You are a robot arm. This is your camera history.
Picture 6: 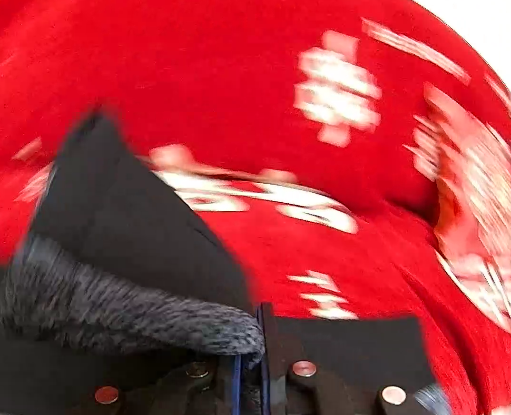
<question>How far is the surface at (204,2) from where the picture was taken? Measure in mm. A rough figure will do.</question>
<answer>about 368 millimetres</answer>
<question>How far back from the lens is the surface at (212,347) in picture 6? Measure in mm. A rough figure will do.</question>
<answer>about 78 millimetres</answer>
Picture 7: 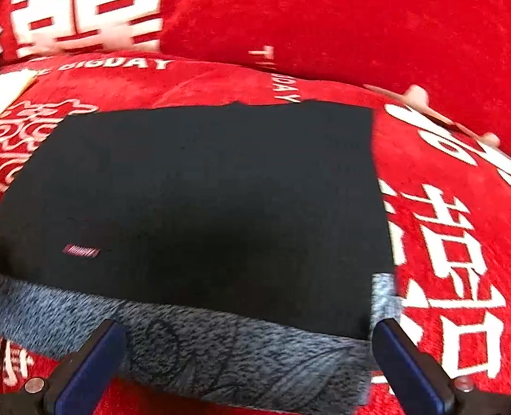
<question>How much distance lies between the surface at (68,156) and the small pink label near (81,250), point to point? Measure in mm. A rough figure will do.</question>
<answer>about 97 millimetres</answer>
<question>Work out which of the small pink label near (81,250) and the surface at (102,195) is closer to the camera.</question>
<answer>the small pink label near (81,250)</answer>
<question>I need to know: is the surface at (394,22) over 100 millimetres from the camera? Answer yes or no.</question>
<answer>yes</answer>
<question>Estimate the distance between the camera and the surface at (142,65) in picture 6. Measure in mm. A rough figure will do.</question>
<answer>about 374 millimetres</answer>
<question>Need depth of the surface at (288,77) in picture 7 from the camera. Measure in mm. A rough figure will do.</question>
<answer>about 459 millimetres</answer>
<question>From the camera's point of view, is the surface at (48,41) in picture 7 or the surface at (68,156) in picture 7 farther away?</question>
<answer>the surface at (48,41) in picture 7</answer>
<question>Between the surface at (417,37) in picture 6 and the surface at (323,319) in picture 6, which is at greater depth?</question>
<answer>the surface at (417,37) in picture 6</answer>
